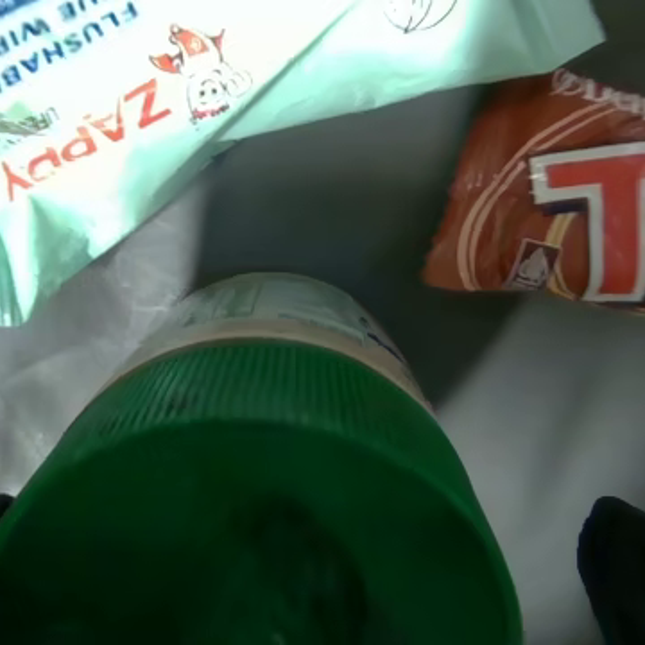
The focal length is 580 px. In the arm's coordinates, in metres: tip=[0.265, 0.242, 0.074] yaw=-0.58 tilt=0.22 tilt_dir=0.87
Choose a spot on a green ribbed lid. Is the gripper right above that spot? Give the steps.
Green ribbed lid: pixel (244, 511)
Going straight down, the gripper lands at: (289, 406)
Error right in the image ~ -0.006 m
Error up in the image ~ 0.020 m (as if seen from straight overhead; perspective puts the point's pixel below the landing spot)
Image right, in the arm's axes = (cos(yaw), sin(yaw)) = (cos(-0.58), sin(-0.58)) = (0.836, -0.548)
Image up, in the arm's axes = (-sin(yaw), cos(yaw)) = (0.548, 0.836)
Move = error right * image right + error up * image up = -0.006 * (0.836, -0.548) + 0.020 * (0.548, 0.836) = (0.006, 0.020) m
Goal = tip + move = (0.265, 0.242) + (0.006, 0.020) = (0.271, 0.262) m
Length of the move = sqrt(0.006**2 + 0.020**2) = 0.021 m
Lined up (within 0.02 m)? 0.021 >= 0.02, so no
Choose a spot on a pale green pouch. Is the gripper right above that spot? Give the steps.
Pale green pouch: pixel (65, 104)
Going straight down, the gripper lands at: (289, 406)
Error right in the image ~ -0.039 m
Error up in the image ~ 0.068 m
Image right, in the arm's axes = (cos(yaw), sin(yaw)) = (cos(-0.58), sin(-0.58)) = (0.836, -0.548)
Image up, in the arm's axes = (-sin(yaw), cos(yaw)) = (0.548, 0.836)
Move = error right * image right + error up * image up = -0.039 * (0.836, -0.548) + 0.068 * (0.548, 0.836) = (0.005, 0.078) m
Goal = tip + move = (0.265, 0.242) + (0.005, 0.078) = (0.270, 0.320) m
Length of the move = sqrt(0.005**2 + 0.078**2) = 0.078 m
Lined up (within 0.02 m)? 0.078 >= 0.02, so no
